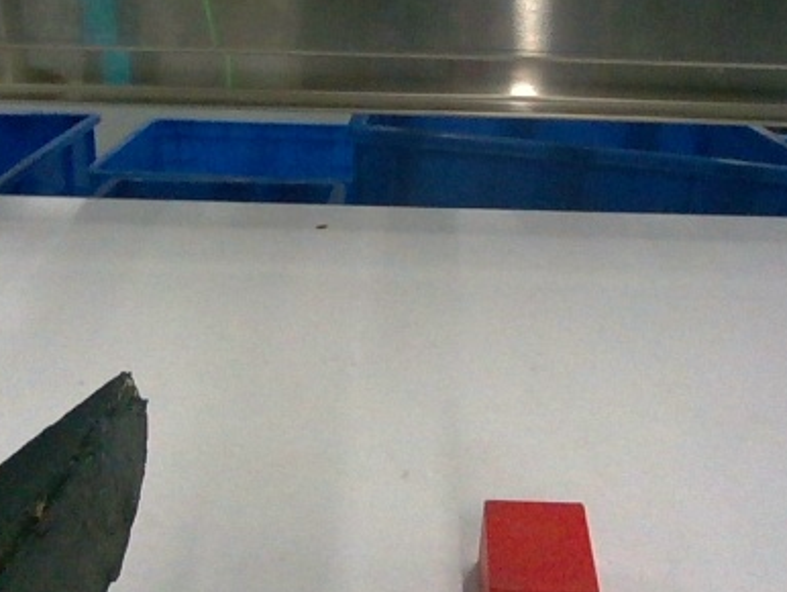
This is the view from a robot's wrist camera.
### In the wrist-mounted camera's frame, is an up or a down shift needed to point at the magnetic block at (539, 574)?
down

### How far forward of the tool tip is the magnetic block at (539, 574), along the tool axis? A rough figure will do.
about 4 inches

